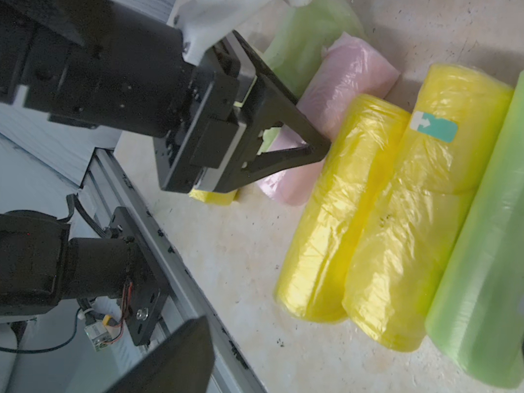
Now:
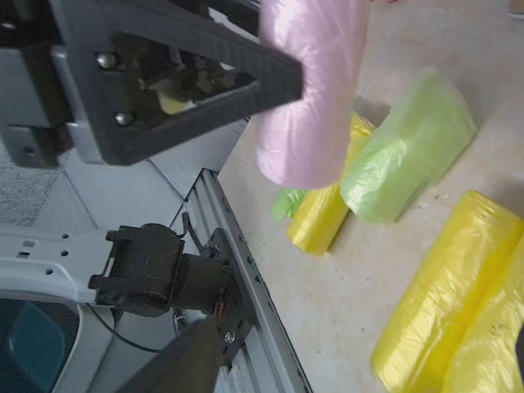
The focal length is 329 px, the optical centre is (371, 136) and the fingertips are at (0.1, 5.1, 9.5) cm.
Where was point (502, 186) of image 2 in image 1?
[394, 90]
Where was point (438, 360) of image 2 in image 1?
[338, 270]
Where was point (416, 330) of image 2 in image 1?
[313, 245]
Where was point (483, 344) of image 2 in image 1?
[374, 239]
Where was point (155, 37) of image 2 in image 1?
out of view
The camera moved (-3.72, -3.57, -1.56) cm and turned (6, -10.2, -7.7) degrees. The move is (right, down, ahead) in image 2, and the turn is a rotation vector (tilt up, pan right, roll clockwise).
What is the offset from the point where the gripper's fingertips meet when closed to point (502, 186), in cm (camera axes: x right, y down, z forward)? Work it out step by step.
Match in image 1: (394, 90)
Lens distortion: small, but non-square pixels can throw off triangulation
Depth by eye ≈ 25.5 cm
Right of the camera ≈ 10.2 cm
Down from the camera ≈ 3.6 cm
Offset = (right, down, depth) - fingertips = (10.2, 3.6, 25.5) - (0.1, 5.1, 9.5) = (10.1, -1.5, 16.0) cm
Is that point where the fingertips would close? no
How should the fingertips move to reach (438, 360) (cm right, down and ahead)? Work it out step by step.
Match in image 1: (338, 270)
Lens distortion: small
Without the rotation = (338, 270) rotated by (-6, 10.2, 7.7) degrees = (376, 309)
Disparity in x = 376 - 438 = -62 px
Pixels from centre = 376 - 371 = 5 px
Depth = (focal length · move right - pixels from centre · move ahead) / disparity = (329 · (-3.72) - 5 · (-1.56)) / (-62) = (-1223.88 - (-7.8)) / (-62) = -1216.08 / (-62) = 19.6 cm
Right of the camera ≈ 4.0 cm
Down from the camera ≈ 12.4 cm
Offset = (right, down, depth) - fingertips = (4.0, 12.4, 19.6) - (0.1, 5.1, 9.5) = (3.9, 7.3, 10.1) cm
Is that point where the fingertips would close? no
